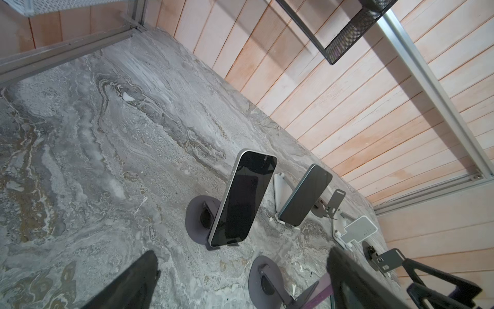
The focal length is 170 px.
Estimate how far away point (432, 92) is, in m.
0.470
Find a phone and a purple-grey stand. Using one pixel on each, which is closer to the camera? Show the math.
Phone: pixel (254, 165), depth ≈ 23.7 cm
Purple-grey stand: pixel (268, 293), depth ≈ 31.2 cm
Compare the depths: 23.7 < 31.2
Answer: phone
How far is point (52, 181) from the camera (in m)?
0.220
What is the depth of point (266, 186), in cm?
26.8
